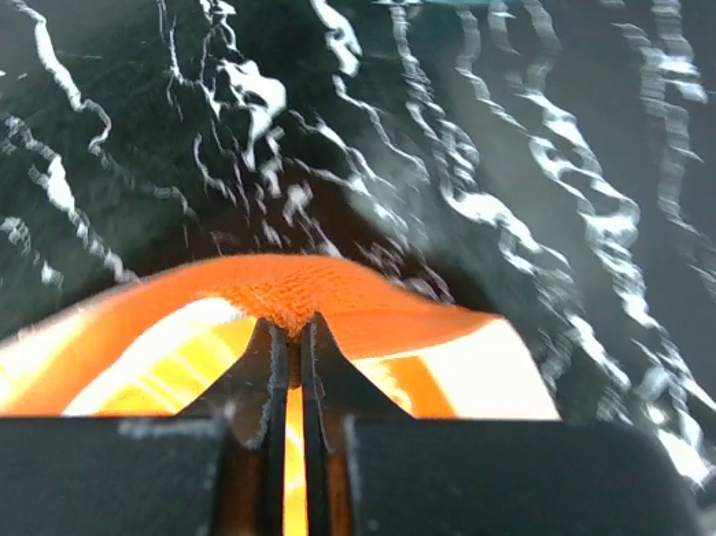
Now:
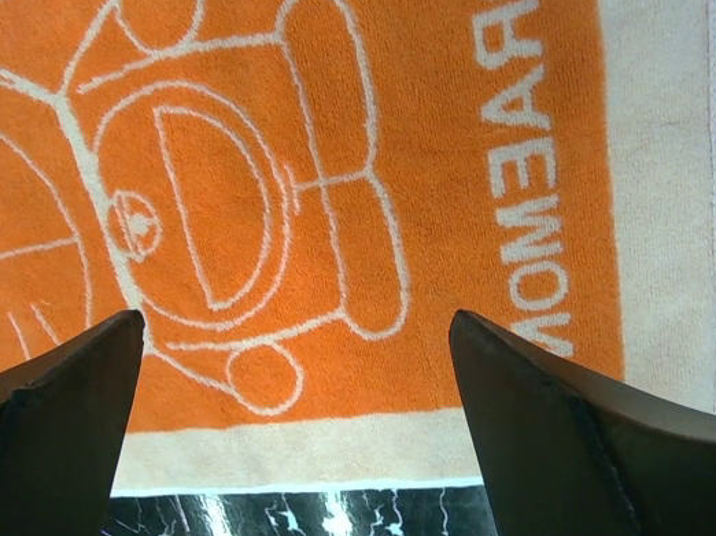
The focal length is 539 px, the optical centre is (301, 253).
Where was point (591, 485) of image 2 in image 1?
on the gripper
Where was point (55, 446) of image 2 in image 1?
on the gripper
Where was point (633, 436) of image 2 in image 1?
on the gripper
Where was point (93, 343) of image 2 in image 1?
on the gripper
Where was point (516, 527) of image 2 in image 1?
on the gripper
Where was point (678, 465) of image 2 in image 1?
on the gripper
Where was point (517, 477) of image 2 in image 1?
on the gripper
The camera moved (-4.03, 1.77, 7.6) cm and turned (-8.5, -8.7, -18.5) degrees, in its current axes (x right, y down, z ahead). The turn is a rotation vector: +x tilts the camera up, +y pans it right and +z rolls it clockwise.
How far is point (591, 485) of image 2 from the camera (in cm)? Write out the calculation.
Match in image 1: it moves with the camera, so can't triangulate
Depth: about 7.9 cm
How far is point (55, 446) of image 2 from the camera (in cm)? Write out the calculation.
Match in image 1: it moves with the camera, so can't triangulate
Depth: about 9.7 cm
